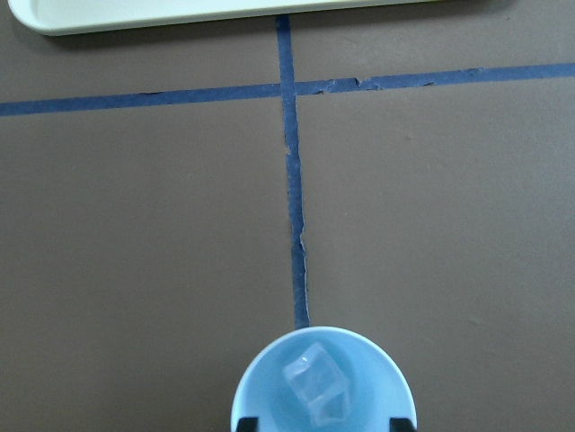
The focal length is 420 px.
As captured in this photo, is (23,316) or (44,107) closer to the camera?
(23,316)

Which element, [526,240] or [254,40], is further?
[254,40]

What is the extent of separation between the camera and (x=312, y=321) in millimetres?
261

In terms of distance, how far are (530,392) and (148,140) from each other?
291mm

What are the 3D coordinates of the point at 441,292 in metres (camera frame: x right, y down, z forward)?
(0.097, 0.049, 0.262)

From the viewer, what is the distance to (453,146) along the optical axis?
0.279m

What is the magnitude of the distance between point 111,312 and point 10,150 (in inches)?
5.25

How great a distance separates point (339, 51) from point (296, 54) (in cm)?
3.0

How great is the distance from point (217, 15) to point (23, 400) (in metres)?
0.281

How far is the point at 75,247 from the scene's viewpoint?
27.2 centimetres

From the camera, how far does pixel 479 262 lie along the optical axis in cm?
26.5

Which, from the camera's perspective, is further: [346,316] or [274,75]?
[274,75]

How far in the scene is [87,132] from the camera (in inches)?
11.23

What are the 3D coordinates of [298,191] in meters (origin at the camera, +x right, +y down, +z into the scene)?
(0.007, -0.016, 0.275)

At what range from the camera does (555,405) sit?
0.249m

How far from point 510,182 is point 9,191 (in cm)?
33.5

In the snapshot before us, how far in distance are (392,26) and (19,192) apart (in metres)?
0.281

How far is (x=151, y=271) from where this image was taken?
269mm

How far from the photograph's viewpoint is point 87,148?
0.283 m

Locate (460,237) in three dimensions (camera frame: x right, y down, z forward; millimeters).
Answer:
(111, 14, 268)

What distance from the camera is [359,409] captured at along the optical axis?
0.231 m
